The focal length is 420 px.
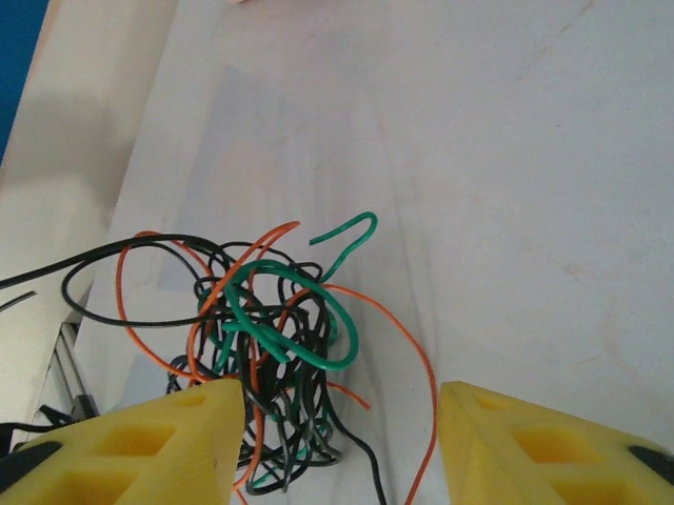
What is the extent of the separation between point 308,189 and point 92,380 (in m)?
0.39

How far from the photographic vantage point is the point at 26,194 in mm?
579

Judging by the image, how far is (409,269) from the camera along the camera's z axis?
0.18m

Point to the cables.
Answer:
(274, 326)

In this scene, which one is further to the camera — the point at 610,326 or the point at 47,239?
the point at 47,239

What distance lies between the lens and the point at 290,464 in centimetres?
18.4

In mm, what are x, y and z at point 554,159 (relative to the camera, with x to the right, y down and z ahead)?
(77, -33, 143)

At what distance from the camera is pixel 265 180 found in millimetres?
284

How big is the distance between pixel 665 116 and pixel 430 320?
3.97 inches

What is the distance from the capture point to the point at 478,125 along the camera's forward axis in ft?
0.55

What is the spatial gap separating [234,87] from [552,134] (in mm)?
286

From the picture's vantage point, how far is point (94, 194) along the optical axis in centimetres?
63.3

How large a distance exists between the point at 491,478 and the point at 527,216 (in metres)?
0.10

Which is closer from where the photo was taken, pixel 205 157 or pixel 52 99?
pixel 205 157

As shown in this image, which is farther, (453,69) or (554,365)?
(453,69)

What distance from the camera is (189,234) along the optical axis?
1.178 ft

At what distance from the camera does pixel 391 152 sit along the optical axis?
202 mm

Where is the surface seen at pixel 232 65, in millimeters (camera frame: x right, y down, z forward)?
(-93, -169, 371)
